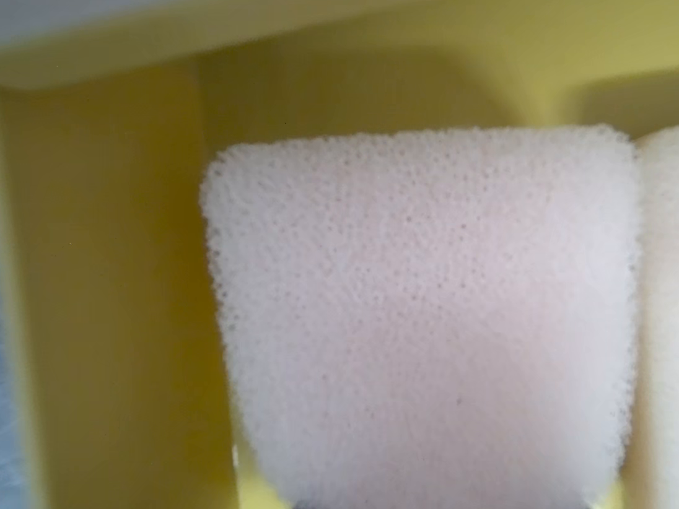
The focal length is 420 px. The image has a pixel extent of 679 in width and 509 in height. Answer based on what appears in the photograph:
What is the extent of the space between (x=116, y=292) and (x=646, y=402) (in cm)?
11.1

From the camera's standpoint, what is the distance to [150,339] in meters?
0.099

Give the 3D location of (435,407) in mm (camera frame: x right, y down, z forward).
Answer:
(15, 22, 63)

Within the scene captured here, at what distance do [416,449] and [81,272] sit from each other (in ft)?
0.209

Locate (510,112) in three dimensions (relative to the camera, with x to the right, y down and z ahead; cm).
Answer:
(4.6, -3.6, 10.4)

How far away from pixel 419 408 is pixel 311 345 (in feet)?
0.062

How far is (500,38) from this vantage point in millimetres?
102

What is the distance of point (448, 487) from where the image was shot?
2.48 inches

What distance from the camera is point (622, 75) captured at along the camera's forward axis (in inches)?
3.79

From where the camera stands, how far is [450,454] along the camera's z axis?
0.063 metres

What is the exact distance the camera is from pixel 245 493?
5.23 inches

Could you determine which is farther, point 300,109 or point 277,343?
point 300,109

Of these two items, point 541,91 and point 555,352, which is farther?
point 541,91

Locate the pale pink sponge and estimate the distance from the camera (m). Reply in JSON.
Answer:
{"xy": [424, 323], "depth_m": 0.062}

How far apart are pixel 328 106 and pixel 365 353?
7.2 centimetres

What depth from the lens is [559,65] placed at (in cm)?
10.0

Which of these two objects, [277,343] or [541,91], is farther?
[541,91]

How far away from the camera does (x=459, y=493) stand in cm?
6.3
